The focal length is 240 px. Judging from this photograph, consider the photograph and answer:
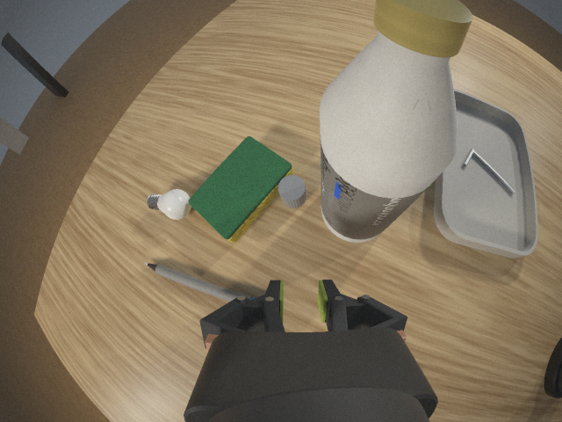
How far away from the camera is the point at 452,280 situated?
0.186 meters

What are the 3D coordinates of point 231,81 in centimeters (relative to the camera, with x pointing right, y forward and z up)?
(-7.0, 30.3, 18.2)

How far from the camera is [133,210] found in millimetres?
264

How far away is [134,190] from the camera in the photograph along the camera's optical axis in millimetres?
273

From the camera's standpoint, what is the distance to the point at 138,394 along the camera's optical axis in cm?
19.2

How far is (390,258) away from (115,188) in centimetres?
34.5

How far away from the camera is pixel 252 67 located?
306mm

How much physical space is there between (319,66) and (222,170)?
20.0 centimetres

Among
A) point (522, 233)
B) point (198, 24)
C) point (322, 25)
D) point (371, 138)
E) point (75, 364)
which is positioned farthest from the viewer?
point (198, 24)

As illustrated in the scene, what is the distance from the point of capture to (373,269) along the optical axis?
203 mm

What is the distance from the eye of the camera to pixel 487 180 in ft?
0.666

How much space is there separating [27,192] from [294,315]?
261.8 cm

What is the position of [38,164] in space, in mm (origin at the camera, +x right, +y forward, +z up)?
(-2269, 1429, 431)

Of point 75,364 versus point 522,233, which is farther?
point 75,364

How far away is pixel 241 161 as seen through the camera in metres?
0.229

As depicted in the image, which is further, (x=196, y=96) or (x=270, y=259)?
(x=196, y=96)

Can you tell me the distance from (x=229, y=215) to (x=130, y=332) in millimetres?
185

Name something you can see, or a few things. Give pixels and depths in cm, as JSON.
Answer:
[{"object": "tray", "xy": [482, 190], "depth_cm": 20.1}, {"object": "bottle", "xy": [391, 117], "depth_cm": 7.2}, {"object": "pen", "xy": [197, 283], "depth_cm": 21.3}, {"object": "hex key", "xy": [488, 167], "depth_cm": 20.4}, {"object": "sponge", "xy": [241, 188], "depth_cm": 22.0}, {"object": "cap", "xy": [292, 191], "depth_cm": 21.4}]
